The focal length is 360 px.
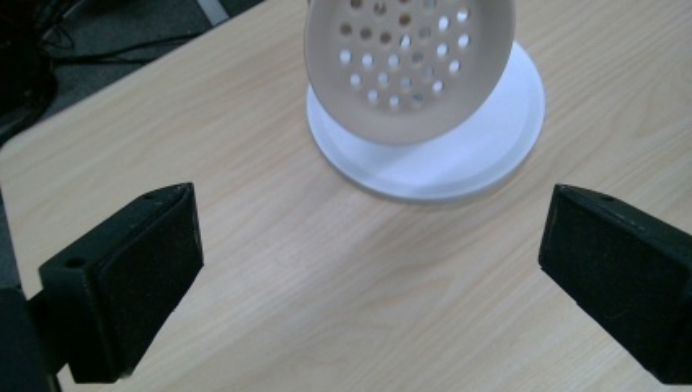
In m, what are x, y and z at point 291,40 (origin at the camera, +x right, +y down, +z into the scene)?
(-0.058, -0.167, 0.378)

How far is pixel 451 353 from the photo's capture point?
0.244m

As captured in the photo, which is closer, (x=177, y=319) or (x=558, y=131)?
(x=177, y=319)

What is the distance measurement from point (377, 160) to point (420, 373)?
0.163 meters

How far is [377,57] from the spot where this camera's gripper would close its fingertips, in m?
0.107

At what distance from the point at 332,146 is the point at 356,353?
0.547ft

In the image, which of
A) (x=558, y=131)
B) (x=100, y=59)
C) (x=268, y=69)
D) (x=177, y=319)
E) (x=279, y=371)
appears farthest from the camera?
(x=100, y=59)

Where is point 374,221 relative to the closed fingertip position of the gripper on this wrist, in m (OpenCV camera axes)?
(0.014, 0.018, 0.177)

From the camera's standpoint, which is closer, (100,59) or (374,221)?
(374,221)

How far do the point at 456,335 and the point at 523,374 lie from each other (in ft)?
0.157

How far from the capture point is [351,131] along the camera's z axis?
0.198 meters

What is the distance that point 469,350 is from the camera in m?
0.244

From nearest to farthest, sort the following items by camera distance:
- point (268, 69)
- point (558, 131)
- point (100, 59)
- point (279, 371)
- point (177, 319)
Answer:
point (279, 371), point (177, 319), point (558, 131), point (268, 69), point (100, 59)

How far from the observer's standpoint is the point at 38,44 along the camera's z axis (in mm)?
1356

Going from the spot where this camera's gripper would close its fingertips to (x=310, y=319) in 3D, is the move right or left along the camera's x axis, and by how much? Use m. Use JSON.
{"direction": "left", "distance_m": 0.036}

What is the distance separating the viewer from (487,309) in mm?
253

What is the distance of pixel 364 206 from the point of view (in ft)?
0.963

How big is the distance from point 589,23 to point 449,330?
0.327 metres

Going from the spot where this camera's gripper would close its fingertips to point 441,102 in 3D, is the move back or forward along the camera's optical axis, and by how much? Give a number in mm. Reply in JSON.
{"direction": "forward", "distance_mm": 88}

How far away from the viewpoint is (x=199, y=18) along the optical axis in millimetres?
1360

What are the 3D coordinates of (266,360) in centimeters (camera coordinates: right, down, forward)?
(-5.7, 11.8, 25.6)

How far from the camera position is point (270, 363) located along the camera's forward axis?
0.255 m

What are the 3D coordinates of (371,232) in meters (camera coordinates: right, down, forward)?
(0.021, 0.029, 0.284)

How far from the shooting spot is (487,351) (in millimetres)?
242

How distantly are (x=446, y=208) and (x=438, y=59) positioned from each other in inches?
5.13

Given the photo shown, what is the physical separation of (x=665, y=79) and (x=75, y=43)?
1.784 m

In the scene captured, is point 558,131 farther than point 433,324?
Yes
